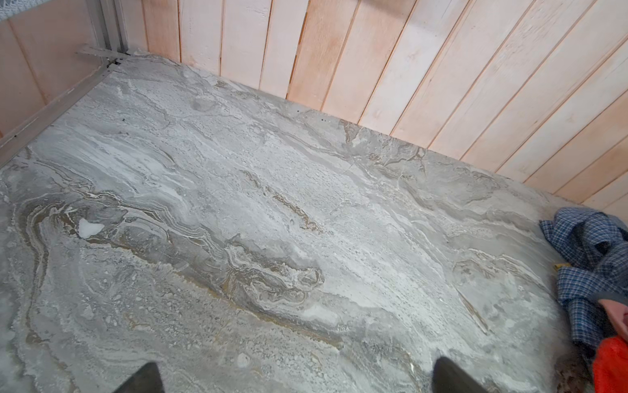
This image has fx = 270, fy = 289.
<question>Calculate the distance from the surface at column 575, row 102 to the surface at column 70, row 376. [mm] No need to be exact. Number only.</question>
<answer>698</answer>
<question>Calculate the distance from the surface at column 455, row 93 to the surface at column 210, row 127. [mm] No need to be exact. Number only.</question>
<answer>389</answer>
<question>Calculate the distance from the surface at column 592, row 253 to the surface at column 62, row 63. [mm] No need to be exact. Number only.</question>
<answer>775</answer>
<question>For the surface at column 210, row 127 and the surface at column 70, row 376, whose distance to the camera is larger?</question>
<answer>surface at column 210, row 127</answer>
